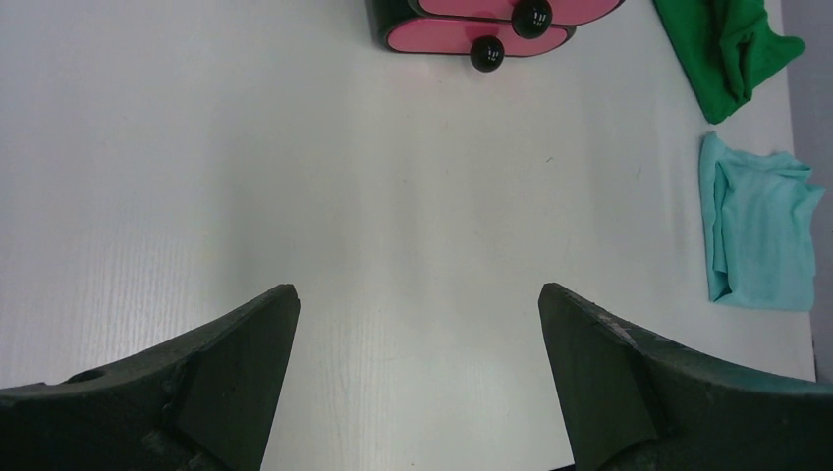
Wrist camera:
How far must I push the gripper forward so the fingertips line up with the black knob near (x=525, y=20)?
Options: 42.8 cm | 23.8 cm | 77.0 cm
23.8 cm
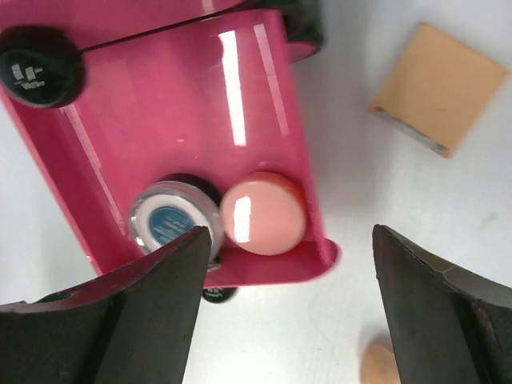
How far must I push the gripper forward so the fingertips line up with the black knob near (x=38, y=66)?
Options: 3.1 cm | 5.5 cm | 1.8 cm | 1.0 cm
3.1 cm
